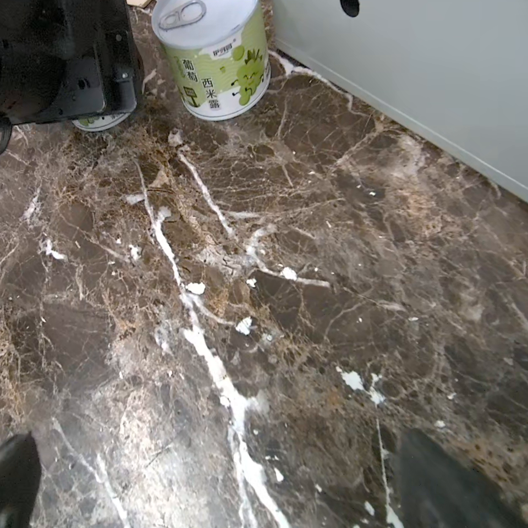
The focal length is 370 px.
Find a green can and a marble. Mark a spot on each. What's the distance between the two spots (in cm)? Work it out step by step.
Green can: pixel (207, 20), depth ≈ 24.2 cm
Marble: pixel (401, 302), depth ≈ 19.9 cm
Difference across the image ≈ 19.6 cm
Depth difference = 24.2 − 19.9 = 4.3 cm
Straight-line distance = √(difference across the image² + depth difference²) = √(19.6² + 4.3²) = 20.1 cm
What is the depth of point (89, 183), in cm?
29.6
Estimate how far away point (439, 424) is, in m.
0.173
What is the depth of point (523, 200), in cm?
20.2
